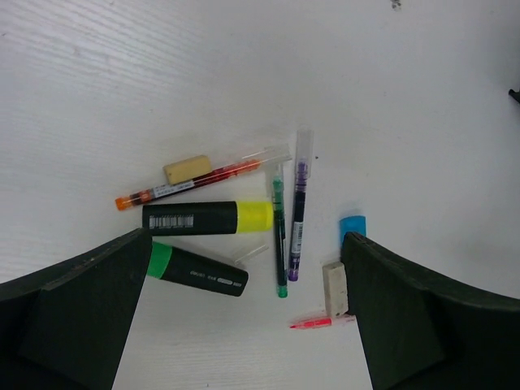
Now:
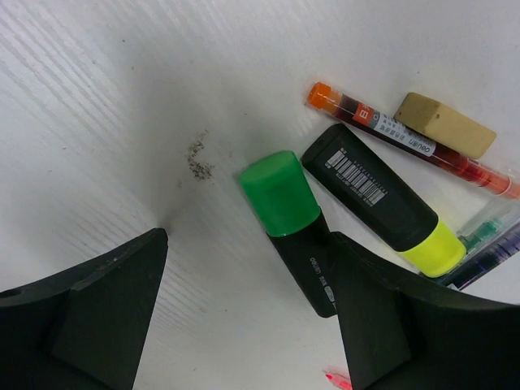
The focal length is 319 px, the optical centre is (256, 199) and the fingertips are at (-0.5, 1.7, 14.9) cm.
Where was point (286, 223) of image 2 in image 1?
[157, 267]
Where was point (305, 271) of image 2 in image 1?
[196, 281]
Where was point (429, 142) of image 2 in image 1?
[187, 181]
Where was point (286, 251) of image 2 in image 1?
[175, 279]
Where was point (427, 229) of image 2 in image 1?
[235, 210]
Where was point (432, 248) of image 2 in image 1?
[250, 215]
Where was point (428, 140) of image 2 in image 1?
[185, 181]
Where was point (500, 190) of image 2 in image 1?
[248, 169]
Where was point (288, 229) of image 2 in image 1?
[162, 269]
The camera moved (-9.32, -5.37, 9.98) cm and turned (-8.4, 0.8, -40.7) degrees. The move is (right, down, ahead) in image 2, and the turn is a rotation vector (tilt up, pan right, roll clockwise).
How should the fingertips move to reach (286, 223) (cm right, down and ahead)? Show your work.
In image 1: (157, 267)
Lens distortion: small
Corrected for the turn = (157, 267) rotated by (8.4, -0.8, 40.7) degrees = (148, 141)
Shift in x = 148 - 286 = -138 px
Pixels from centre = 148 - 256 = -108 px
Depth = (focal length * move right - pixels from centre * move ahead) / shift = (319 * (-9.32) - (-108) * 9.98) / (-138) = (-2973.08 - (-1077.84)) / (-138) = -1895.24 / (-138) = 13.7 cm
Right of the camera = (x - centre x) * depth / focal length = (286 - 256) * 13.7 / 319 = 1.3 cm
Down from the camera = (y - centre y) * depth / focal length = (223 - 199) * 13.7 / 319 = 1.0 cm
Offset = (right, down, depth) - fingertips = (1.3, 1.0, 13.7) - (-0.5, 1.7, 14.9) = (1.8, -0.7, -1.2) cm
If I closed now, would that point be between the fingertips? maybe
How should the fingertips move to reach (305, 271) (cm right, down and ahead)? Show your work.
In image 1: (196, 281)
Lens distortion: small
Corrected for the turn = (196, 281) rotated by (8.4, -0.8, 40.7) degrees = (170, 177)
Shift in x = 170 - 305 = -135 px
Pixels from centre = 170 - 256 = -86 px
Depth = (focal length * move right - pixels from centre * move ahead) / shift = (319 * (-9.32) - (-86) * 9.98) / (-135) = (-2973.08 - (-858.28)) / (-135) = -2114.8 / (-135) = 15.7 cm
Right of the camera = (x - centre x) * depth / focal length = (305 - 256) * 15.7 / 319 = 2.4 cm
Down from the camera = (y - centre y) * depth / focal length = (271 - 199) * 15.7 / 319 = 3.5 cm
Offset = (right, down, depth) - fingertips = (2.4, 3.5, 15.7) - (-0.5, 1.7, 14.9) = (2.9, 1.8, 0.8) cm
If I closed now, would that point be between the fingertips? maybe
